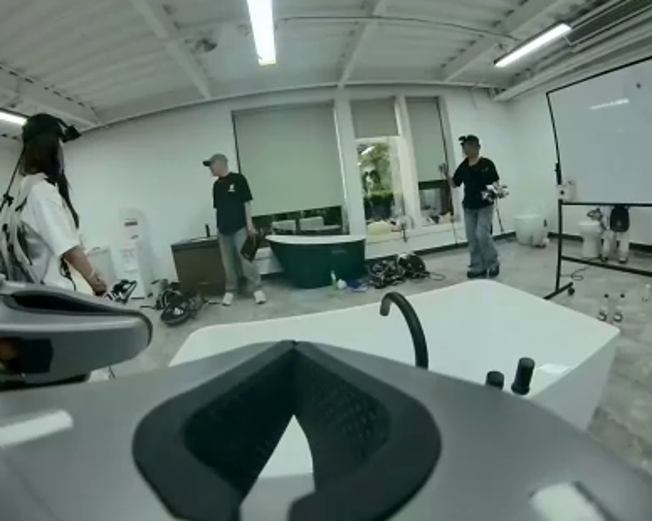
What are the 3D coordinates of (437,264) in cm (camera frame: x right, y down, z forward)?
(147.3, 7.9, 329.6)

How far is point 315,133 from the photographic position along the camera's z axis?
11.030 ft

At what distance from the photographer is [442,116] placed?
352.5cm

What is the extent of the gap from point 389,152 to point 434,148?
2.471 feet

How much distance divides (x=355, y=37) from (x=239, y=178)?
1996mm

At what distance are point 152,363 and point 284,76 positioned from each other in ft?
11.656

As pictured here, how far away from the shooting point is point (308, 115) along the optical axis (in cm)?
328.6

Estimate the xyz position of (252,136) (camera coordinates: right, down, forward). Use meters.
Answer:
(-1.018, -1.737, 3.219)

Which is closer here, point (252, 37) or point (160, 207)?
point (252, 37)

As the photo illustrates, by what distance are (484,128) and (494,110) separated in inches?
18.03

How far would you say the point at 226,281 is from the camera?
110.81 inches

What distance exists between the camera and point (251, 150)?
128.23 inches

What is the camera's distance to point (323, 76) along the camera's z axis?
2.875m

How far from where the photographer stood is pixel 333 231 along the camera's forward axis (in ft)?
12.457

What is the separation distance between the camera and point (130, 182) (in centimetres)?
295.4

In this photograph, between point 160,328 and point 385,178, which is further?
point 385,178

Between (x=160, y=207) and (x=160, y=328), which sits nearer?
(x=160, y=328)

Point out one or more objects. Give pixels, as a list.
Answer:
- spout (414,330)
